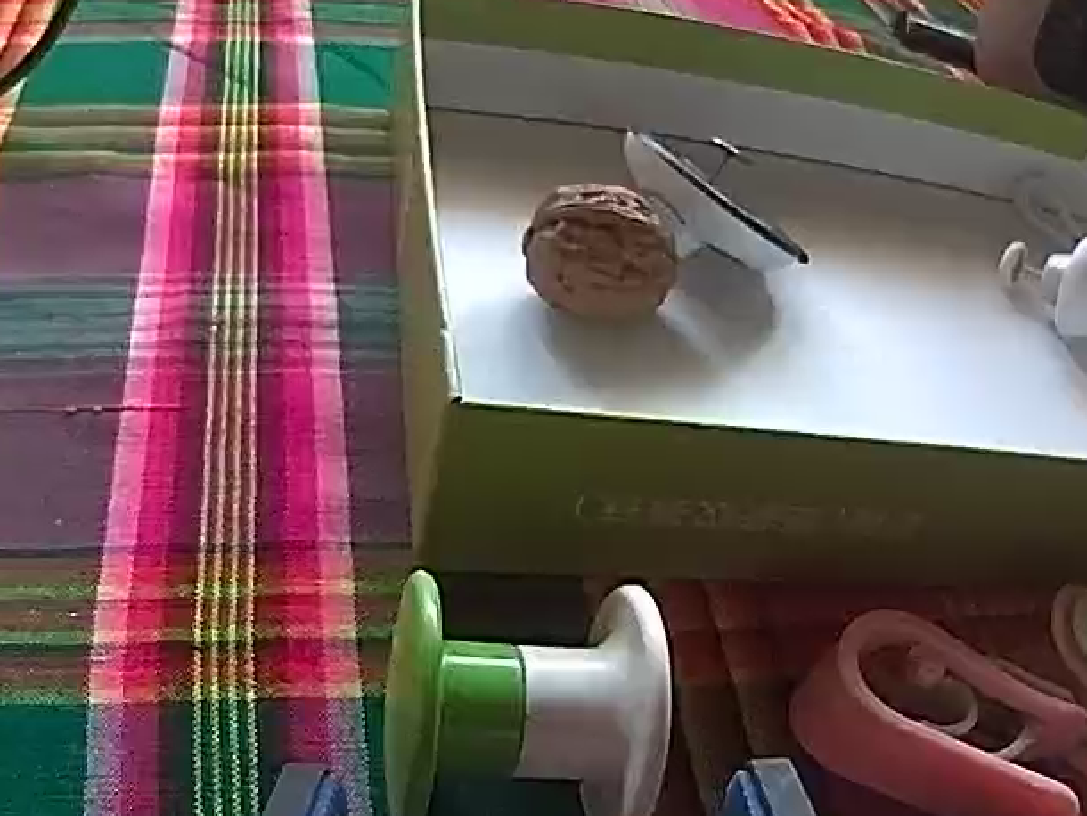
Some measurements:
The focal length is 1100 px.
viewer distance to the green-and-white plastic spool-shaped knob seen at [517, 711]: 5.1 inches
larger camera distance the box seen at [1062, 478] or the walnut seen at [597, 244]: The walnut
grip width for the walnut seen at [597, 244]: 1.1 inches
